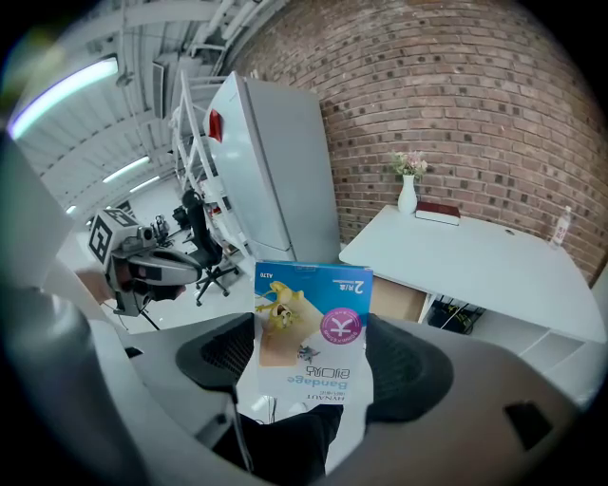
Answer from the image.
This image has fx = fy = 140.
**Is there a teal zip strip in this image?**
Nope

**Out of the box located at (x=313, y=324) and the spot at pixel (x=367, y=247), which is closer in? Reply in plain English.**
Between the spot at pixel (x=367, y=247) and the box located at (x=313, y=324), the nearer to the camera turns out to be the box located at (x=313, y=324).

